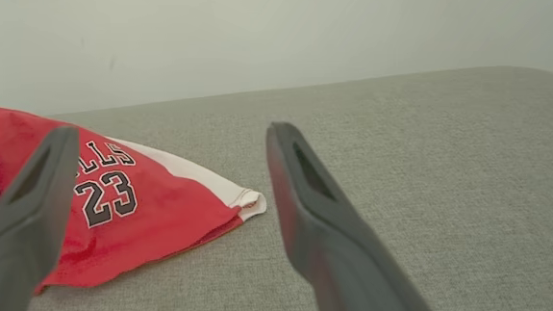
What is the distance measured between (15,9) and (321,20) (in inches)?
15.69

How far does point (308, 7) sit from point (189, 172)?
36.2 cm

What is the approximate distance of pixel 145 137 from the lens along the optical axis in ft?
1.316

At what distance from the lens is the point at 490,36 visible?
2.164ft

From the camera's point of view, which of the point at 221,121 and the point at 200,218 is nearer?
the point at 200,218

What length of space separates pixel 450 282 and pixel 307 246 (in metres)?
0.200

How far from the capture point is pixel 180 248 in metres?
0.271

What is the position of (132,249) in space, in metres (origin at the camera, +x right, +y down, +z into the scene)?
(-0.083, 0.055, 0.267)

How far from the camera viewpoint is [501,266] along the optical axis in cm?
27.5

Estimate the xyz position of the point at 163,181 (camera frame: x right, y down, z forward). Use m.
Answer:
(-0.074, 0.017, 0.304)

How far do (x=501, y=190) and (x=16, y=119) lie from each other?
311 millimetres

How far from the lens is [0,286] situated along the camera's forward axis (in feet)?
0.221

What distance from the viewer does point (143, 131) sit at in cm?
41.2

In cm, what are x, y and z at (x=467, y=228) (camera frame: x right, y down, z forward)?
(10.9, 4.2, 29.8)

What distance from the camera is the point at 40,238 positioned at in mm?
80

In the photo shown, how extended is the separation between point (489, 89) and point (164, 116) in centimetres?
30.5

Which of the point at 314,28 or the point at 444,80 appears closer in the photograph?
the point at 444,80

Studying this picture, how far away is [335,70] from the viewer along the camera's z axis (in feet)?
2.143

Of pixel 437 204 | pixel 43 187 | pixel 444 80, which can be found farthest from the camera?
pixel 444 80

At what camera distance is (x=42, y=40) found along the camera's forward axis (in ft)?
1.890

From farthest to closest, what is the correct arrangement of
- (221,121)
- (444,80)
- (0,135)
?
(444,80) > (221,121) > (0,135)

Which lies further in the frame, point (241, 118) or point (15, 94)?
point (15, 94)

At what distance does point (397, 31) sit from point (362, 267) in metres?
0.604
